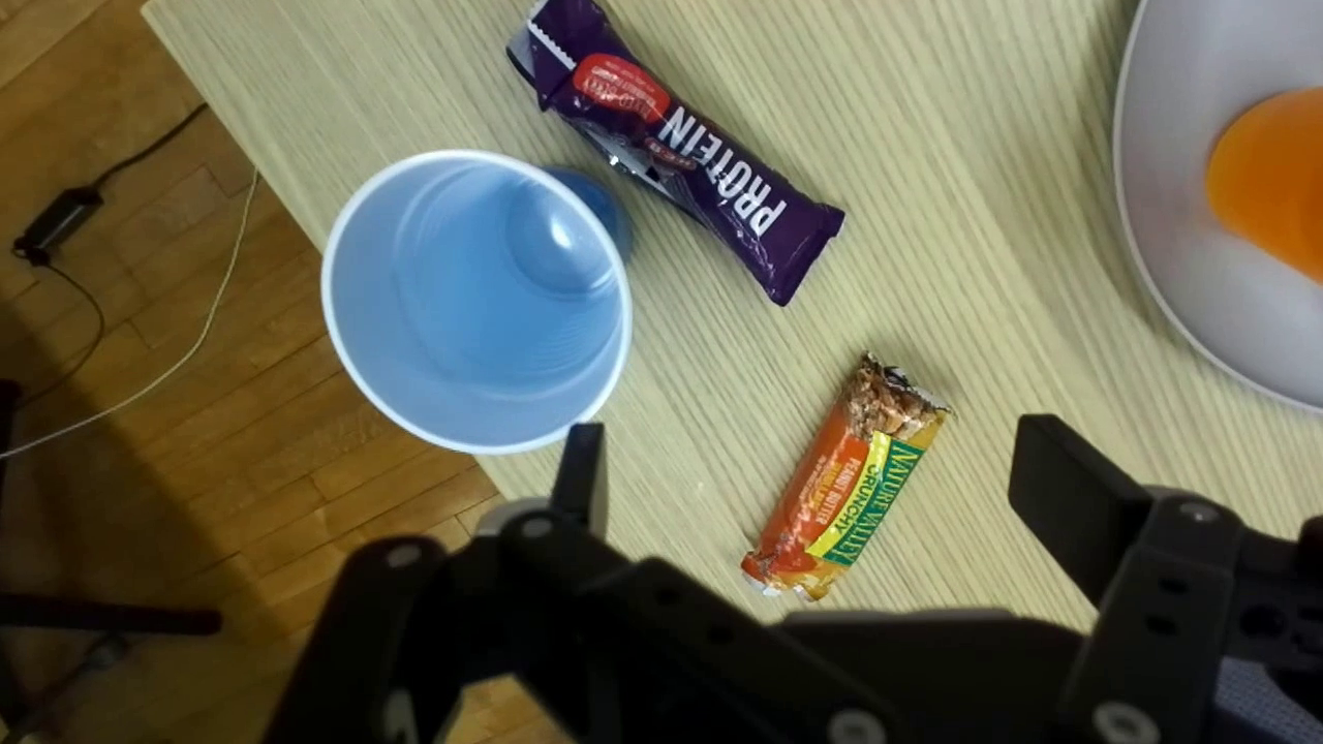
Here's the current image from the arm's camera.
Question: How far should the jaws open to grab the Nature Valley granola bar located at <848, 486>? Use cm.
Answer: around 4.3 centimeters

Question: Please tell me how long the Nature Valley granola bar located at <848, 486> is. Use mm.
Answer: around 117 millimeters

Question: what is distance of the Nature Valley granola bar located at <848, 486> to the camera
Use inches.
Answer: around 13.0 inches

